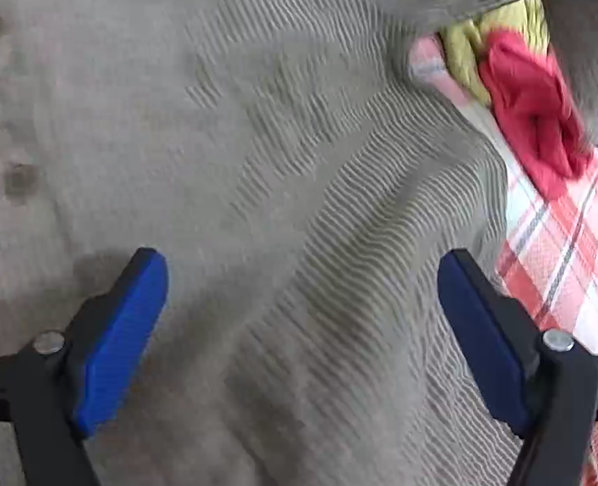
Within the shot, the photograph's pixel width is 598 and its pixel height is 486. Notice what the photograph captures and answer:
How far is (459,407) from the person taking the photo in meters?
0.187

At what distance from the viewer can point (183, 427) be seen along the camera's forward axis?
0.120 metres

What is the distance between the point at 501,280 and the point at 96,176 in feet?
0.807

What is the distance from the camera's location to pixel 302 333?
0.155m

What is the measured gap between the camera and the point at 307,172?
0.188m

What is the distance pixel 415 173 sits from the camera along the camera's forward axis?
0.218m

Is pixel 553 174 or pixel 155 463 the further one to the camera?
pixel 553 174

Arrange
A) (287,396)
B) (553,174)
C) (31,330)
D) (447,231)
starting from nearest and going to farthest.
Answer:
(31,330) → (287,396) → (447,231) → (553,174)

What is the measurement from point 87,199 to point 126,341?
0.193 feet

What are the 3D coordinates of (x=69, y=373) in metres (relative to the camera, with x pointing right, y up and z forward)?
(-0.044, -0.027, 0.072)

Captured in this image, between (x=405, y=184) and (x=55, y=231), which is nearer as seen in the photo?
(x=55, y=231)

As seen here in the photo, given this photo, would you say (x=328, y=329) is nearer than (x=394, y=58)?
Yes

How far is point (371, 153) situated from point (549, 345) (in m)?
0.156

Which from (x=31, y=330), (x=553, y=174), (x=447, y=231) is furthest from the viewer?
(x=553, y=174)

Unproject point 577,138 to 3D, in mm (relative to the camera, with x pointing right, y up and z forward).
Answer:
(284, 92, 358)

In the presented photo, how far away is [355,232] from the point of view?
18.5cm

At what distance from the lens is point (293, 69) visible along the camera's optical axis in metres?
0.203

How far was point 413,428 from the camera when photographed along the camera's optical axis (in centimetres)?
16.5

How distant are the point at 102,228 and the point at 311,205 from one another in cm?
8.9

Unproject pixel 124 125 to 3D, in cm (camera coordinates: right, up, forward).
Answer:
(-6.5, 4.1, 14.4)

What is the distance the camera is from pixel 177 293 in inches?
5.33

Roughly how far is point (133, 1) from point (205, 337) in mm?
151
